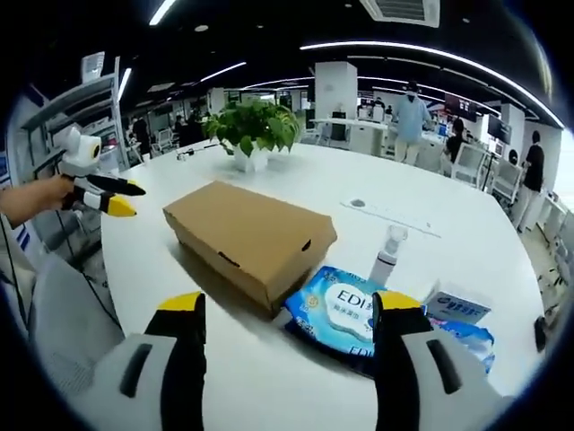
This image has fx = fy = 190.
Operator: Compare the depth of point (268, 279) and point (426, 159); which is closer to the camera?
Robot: Point (268, 279).
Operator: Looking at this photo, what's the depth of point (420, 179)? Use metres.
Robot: Roughly 0.66 m.
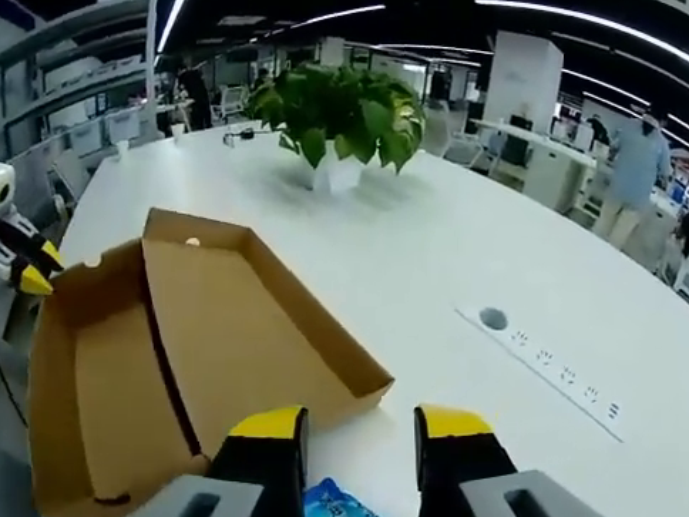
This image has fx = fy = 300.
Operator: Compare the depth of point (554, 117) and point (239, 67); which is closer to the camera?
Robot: Point (554, 117).
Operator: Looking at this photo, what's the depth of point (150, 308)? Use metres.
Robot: Roughly 0.33 m.
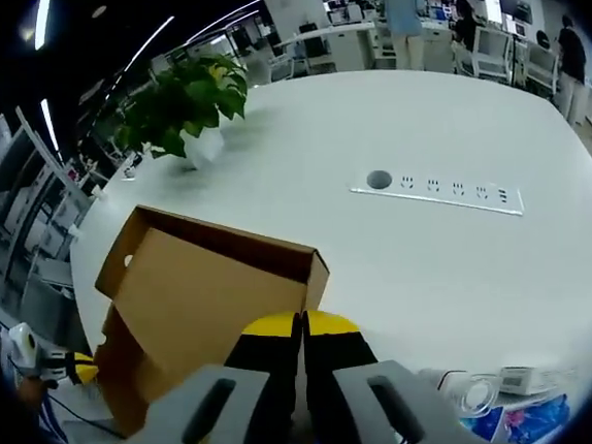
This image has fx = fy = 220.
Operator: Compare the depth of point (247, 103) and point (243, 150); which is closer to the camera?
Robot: Point (243, 150).
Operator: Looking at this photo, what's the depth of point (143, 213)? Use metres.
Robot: Roughly 0.26 m.
